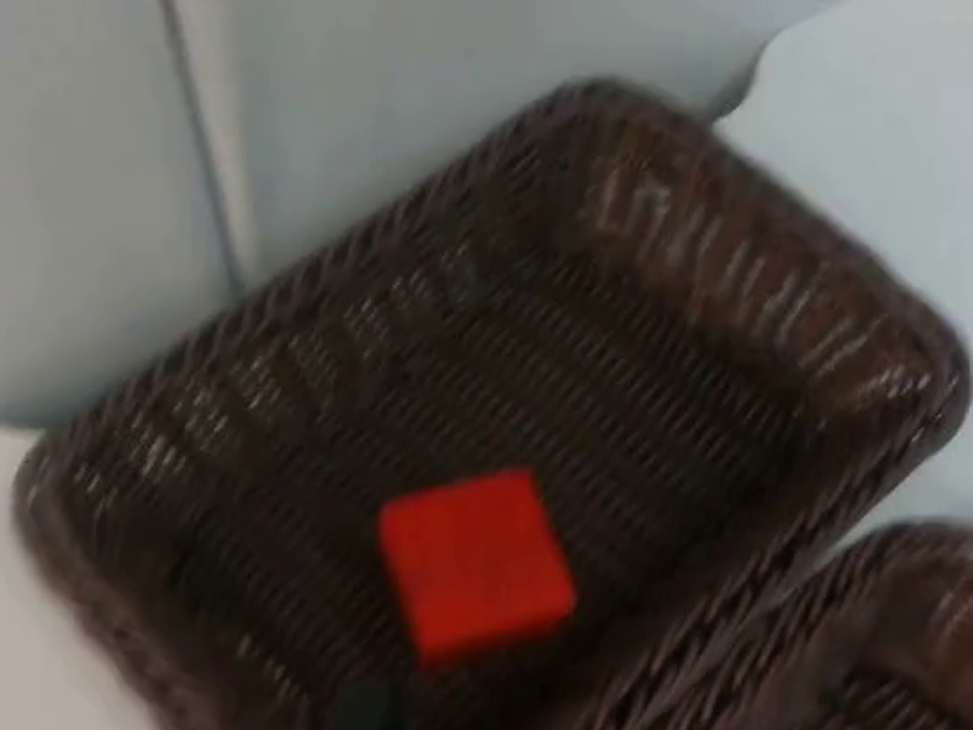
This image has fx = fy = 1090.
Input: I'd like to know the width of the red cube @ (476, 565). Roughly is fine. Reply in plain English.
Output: 5 centimeters, roughly.
